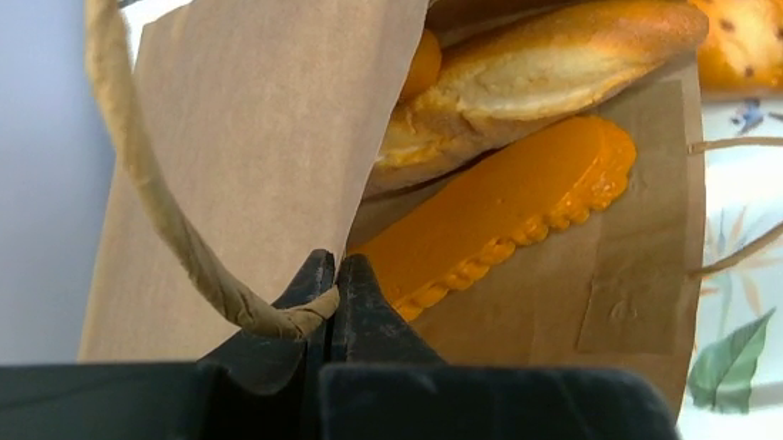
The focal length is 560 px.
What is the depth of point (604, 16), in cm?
25.8
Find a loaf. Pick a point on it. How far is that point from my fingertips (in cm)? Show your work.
Where the fingertips would meet: at (338, 256), depth ≈ 14.9 cm
Loaf: at (524, 74), depth ≈ 27.0 cm
Forward = object depth - fingertip depth = 27.0 - 14.9 = 12.1 cm
Right of the fingertips ≈ 8.6 cm
Down from the fingertips ≈ -7.5 cm
Distance = sqrt(forward^2 + right^2 + down^2) = sqrt(12.1^2 + 8.6^2 + (-7.5)^2) = 16.6 cm
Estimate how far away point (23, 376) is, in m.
0.033
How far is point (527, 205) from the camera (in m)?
0.280
